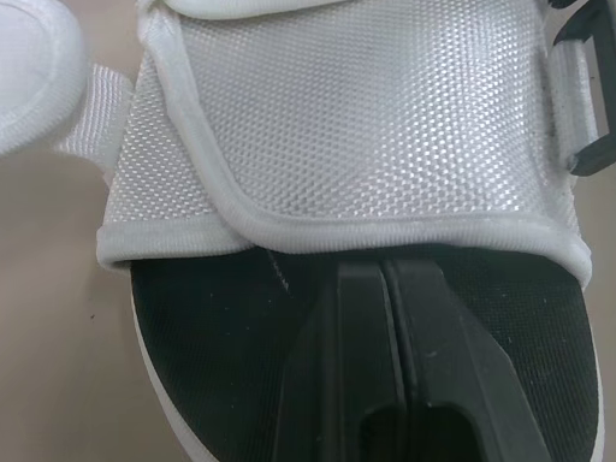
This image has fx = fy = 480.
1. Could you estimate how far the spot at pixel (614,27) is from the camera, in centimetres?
About 9.9cm.
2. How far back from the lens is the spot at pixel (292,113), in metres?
Roughly 0.100m.
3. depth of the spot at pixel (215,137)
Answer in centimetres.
It's about 10.5cm away.
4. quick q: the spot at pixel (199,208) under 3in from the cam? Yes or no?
no
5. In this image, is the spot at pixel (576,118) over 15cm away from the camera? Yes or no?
no
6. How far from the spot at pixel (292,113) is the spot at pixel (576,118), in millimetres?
Looks like 65mm.
